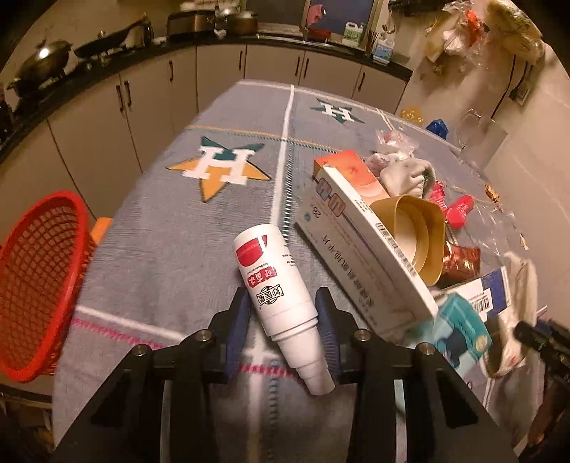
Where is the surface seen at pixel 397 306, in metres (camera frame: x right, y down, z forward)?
(0.064, 0.039, 0.106)

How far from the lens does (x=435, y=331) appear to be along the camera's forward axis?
0.093m

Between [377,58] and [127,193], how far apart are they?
1.960 m

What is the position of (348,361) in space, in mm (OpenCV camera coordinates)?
(23, 44, 65)

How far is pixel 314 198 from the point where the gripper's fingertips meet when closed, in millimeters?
65

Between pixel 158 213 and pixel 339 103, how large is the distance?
0.415 meters

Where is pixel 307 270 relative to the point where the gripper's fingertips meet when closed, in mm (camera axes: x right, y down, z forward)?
(18, -11, 21)

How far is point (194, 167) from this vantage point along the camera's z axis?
0.195 m

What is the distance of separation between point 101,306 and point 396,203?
0.203 metres

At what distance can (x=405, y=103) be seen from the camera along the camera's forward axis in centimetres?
106.8

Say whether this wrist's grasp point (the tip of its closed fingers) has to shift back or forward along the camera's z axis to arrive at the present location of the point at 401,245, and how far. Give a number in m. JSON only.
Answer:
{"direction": "forward", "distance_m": 0.023}

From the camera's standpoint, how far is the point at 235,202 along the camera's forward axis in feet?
0.582

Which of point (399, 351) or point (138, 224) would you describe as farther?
point (138, 224)

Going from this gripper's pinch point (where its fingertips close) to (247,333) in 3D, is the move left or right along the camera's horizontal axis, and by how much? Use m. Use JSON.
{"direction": "left", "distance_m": 0.021}

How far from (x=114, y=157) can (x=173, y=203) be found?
2.917ft

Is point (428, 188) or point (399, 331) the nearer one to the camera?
point (399, 331)

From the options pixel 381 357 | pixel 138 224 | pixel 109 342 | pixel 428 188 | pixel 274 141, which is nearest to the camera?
pixel 381 357

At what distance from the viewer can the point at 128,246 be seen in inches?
5.26

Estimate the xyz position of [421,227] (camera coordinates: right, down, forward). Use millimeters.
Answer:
(113, -7, 153)

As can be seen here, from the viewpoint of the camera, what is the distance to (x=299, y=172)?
0.215 m

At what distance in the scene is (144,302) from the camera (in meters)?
0.114

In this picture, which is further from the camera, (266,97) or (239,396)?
(266,97)

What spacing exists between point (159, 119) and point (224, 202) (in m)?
1.186

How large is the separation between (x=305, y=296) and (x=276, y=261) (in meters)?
0.023

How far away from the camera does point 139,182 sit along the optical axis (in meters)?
0.172

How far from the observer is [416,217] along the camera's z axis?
0.488 feet

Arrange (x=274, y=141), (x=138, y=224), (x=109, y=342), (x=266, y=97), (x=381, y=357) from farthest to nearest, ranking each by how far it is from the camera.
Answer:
(x=266, y=97), (x=274, y=141), (x=138, y=224), (x=109, y=342), (x=381, y=357)
